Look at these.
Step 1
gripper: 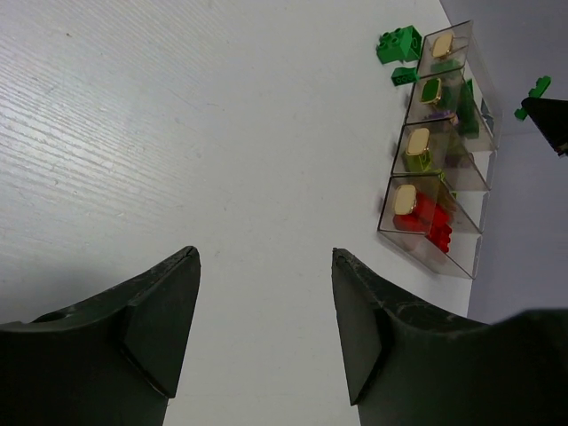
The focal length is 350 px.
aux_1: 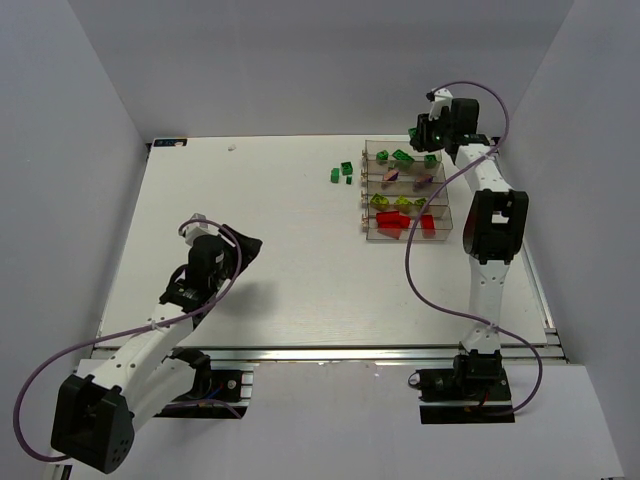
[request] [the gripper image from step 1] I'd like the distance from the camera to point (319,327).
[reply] 0.373 meters
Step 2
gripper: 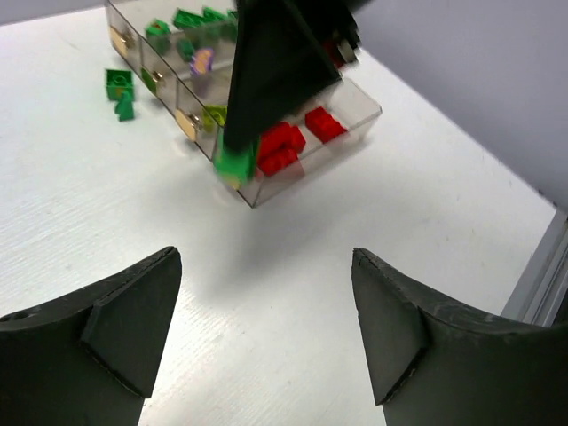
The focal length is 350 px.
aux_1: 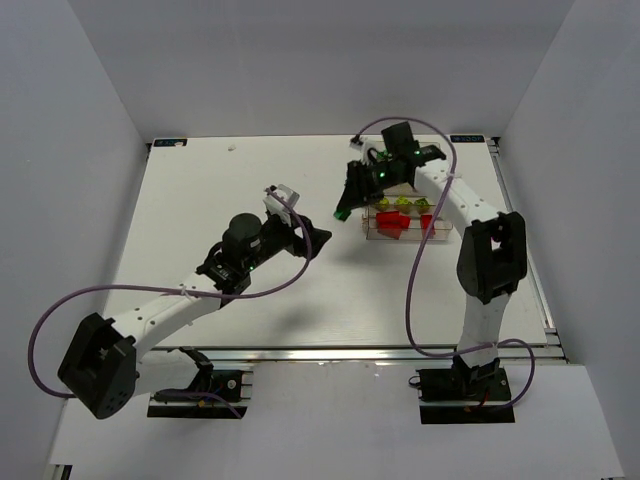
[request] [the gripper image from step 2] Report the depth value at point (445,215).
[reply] 0.494 meters
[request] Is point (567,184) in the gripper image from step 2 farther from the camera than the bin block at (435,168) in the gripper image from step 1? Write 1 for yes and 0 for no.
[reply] 1
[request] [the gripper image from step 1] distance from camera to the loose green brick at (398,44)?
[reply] 0.410 meters
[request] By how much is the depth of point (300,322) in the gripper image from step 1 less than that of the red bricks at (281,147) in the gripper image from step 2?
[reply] 0.089 meters
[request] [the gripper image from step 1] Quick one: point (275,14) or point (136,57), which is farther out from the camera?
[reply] Point (275,14)
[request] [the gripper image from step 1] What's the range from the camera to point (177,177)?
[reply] 0.252 meters
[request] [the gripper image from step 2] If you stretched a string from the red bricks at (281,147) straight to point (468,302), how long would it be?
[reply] 0.301 meters
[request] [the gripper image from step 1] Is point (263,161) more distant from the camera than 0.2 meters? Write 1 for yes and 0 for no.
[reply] 1
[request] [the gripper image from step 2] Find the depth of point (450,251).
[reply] 0.461 meters
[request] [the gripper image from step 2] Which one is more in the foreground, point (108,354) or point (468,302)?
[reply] Point (108,354)
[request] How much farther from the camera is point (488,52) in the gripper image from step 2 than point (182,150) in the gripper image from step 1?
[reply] 0.317 meters
